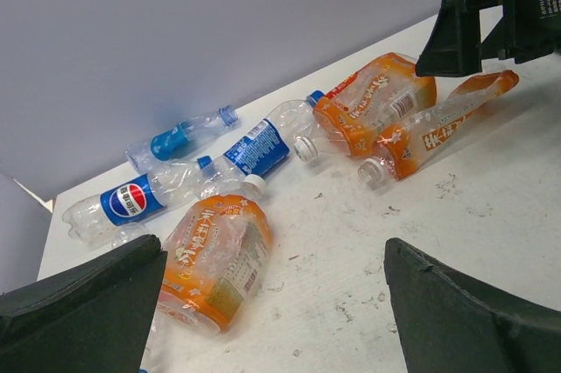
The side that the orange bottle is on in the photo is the right.
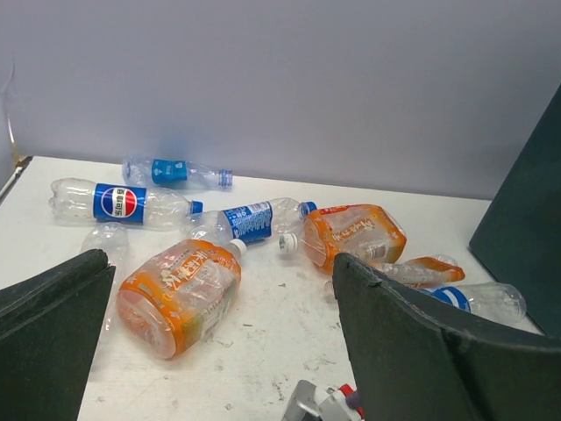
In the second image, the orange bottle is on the left.
